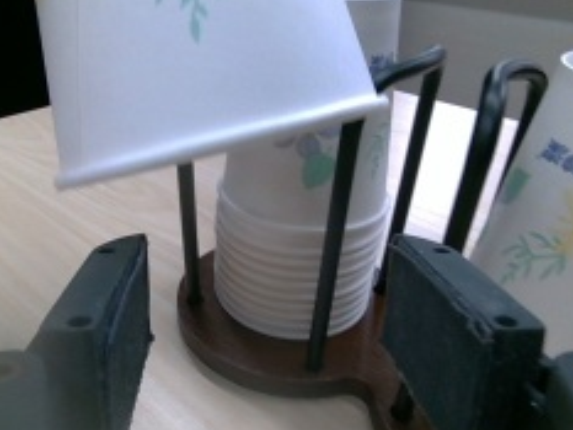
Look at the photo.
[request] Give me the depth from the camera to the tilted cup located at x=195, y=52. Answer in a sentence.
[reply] The range from the camera to the tilted cup located at x=195, y=52 is 9.4 cm.
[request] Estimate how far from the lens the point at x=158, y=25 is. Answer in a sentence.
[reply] The scene depth at the point at x=158, y=25 is 9.3 cm.
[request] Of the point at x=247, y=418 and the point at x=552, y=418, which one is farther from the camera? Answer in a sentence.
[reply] Comparing the point at x=247, y=418 and the point at x=552, y=418, the more distant object is the point at x=247, y=418.
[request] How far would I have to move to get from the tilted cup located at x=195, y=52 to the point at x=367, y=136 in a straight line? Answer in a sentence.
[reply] The distance of the tilted cup located at x=195, y=52 from the point at x=367, y=136 is about 11.1 cm.
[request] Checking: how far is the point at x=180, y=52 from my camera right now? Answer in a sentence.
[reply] The distance from the camera to the point at x=180, y=52 is 9.4 cm.
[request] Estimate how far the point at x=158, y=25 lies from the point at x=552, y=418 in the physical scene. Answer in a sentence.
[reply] distance from the point at x=552, y=418 to the point at x=158, y=25 is roughly 8.3 cm
